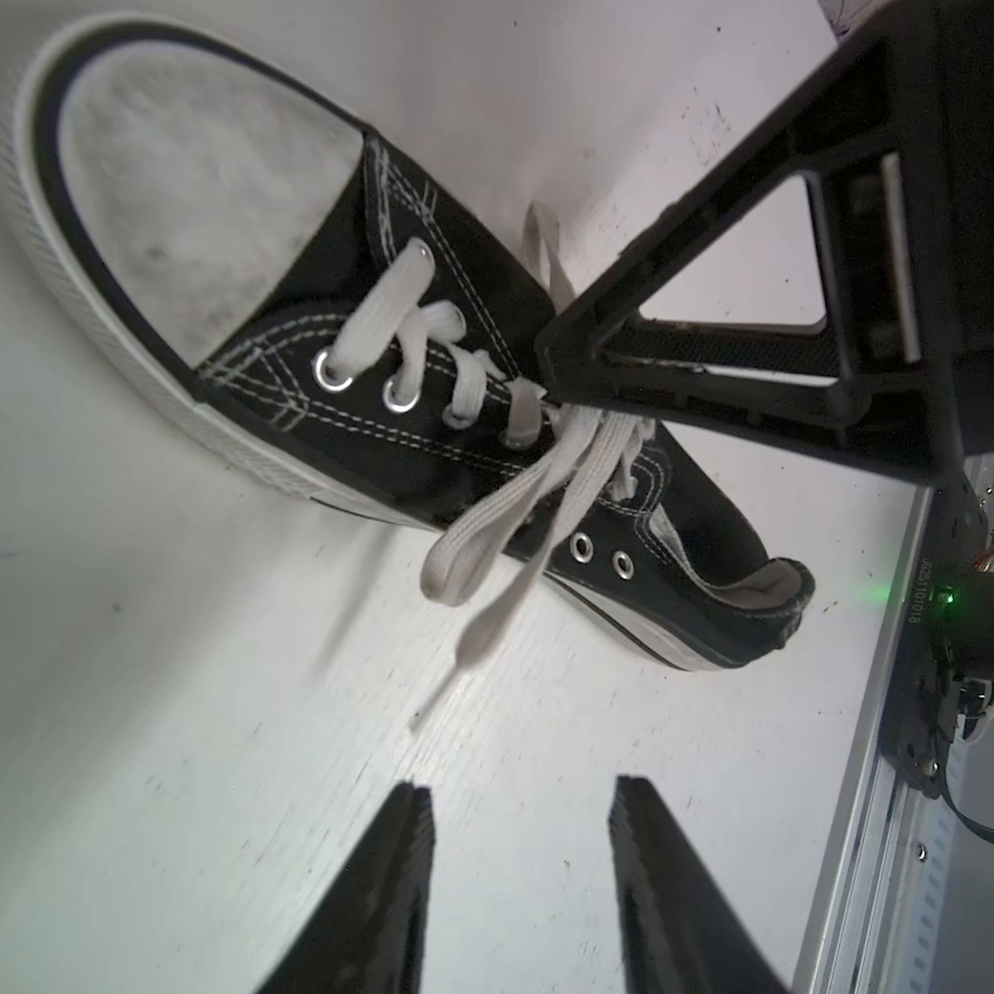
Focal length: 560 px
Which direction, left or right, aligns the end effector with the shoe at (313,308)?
Left
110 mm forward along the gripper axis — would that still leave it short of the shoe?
No
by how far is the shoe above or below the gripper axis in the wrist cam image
Up by 67 mm
